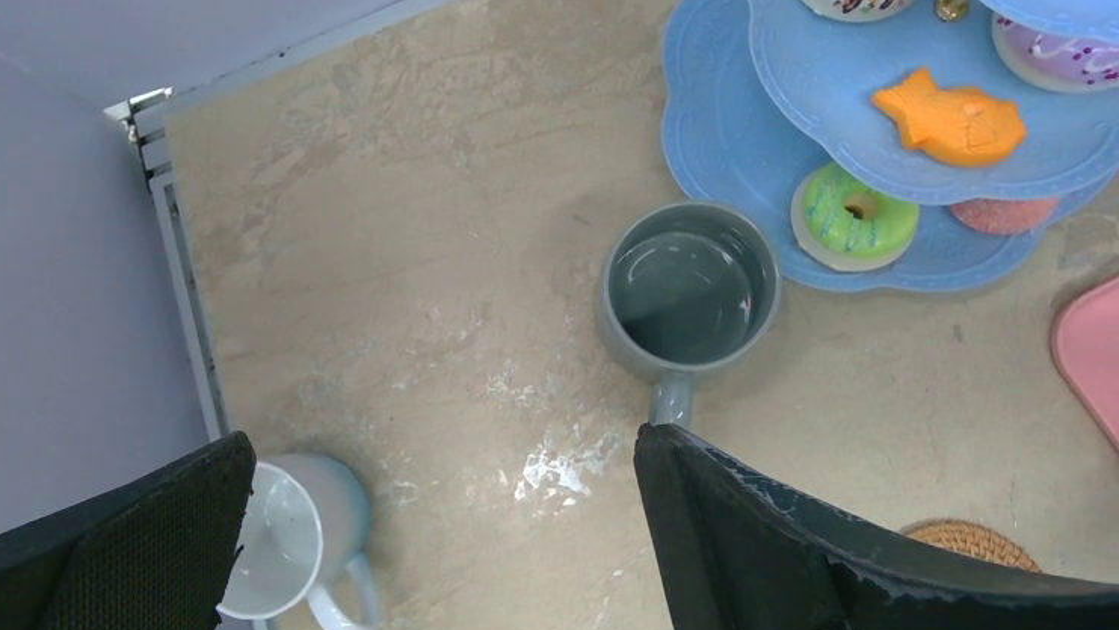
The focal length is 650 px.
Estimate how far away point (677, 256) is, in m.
0.407
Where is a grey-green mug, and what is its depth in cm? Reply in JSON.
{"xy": [689, 283], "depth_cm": 41.3}
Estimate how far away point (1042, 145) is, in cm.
29.3
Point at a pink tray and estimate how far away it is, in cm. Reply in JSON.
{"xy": [1085, 333], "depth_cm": 37.2}
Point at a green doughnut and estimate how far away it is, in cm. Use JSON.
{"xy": [863, 222], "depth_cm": 36.5}
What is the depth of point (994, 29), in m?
0.293
